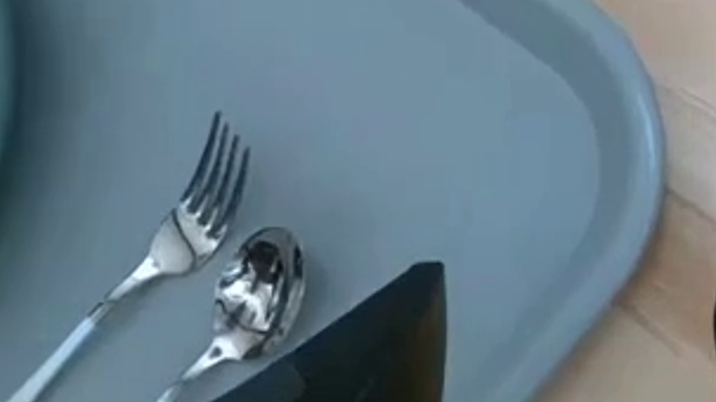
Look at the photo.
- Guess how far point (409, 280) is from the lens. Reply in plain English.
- Point (409, 280) sits about 4.0 inches away.
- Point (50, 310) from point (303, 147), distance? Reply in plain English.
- Roughly 5.1 inches in a straight line.
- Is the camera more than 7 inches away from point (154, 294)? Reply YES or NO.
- YES
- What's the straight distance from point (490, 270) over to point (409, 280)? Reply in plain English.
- Looks like 6.5 inches.
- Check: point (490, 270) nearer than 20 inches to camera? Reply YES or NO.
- YES
